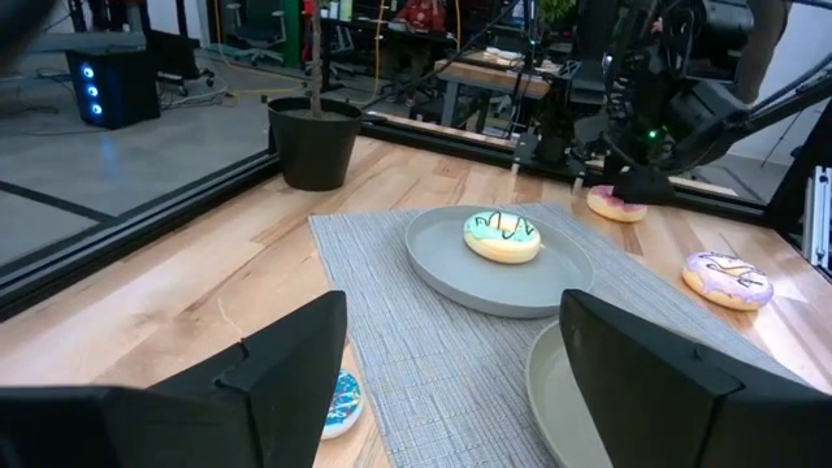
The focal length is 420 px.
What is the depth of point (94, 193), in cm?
221.6
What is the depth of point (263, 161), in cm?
56.1
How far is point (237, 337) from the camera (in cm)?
31.0
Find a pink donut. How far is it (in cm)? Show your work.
Location: (618, 206)
Endpoints: (588, 191), (641, 218)
Apparent span = √((641 - 588)² + (218 - 191)²) = 59 px
Actual span ≈ 8.2 cm
Depth = focal length · actual span / apparent span = 420 · 8.2 / 59 = 58.4 cm
